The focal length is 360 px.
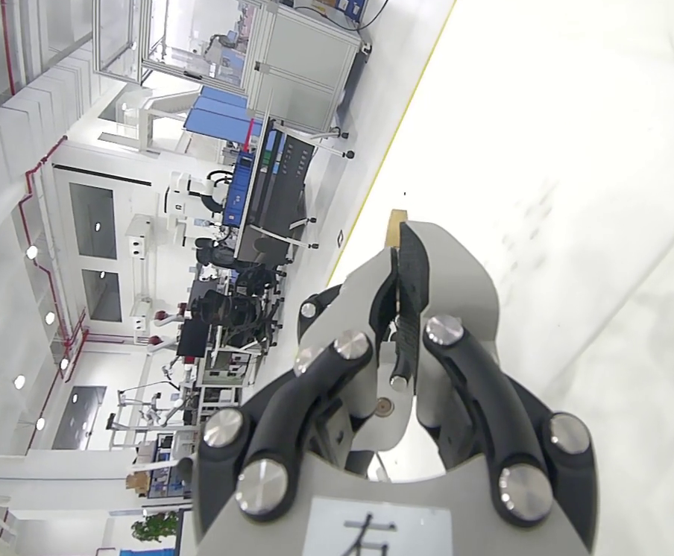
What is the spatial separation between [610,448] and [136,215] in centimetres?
638.9

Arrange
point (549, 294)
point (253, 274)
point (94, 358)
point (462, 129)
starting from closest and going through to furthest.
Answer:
1. point (549, 294)
2. point (462, 129)
3. point (253, 274)
4. point (94, 358)

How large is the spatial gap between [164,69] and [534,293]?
11.404ft

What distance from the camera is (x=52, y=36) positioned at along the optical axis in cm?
441.1

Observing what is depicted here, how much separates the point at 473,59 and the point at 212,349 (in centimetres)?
539.3

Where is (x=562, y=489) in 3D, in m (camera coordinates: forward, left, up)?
(0.060, -0.040, -0.037)

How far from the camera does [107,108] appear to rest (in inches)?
213.56

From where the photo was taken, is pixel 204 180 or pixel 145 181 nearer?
pixel 204 180

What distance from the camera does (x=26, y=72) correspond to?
4298 mm

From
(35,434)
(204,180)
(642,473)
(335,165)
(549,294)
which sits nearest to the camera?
(642,473)

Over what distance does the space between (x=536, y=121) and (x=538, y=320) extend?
150 mm

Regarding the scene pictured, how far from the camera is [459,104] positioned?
341mm

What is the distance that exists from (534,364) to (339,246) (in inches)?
108.71

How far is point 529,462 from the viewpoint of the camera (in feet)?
0.20

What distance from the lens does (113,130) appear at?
17.701 ft

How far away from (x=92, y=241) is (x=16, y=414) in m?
2.71

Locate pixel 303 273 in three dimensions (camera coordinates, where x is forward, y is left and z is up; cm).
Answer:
(397.5, 32.1, 5.3)

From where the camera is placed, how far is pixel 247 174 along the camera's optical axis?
334.5 centimetres

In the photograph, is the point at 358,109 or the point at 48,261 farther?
the point at 48,261

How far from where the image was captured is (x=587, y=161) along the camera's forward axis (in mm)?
205

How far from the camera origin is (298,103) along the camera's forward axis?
3.29 m

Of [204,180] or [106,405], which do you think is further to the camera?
[106,405]

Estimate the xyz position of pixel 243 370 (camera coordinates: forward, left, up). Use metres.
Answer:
(5.572, 1.331, -1.358)
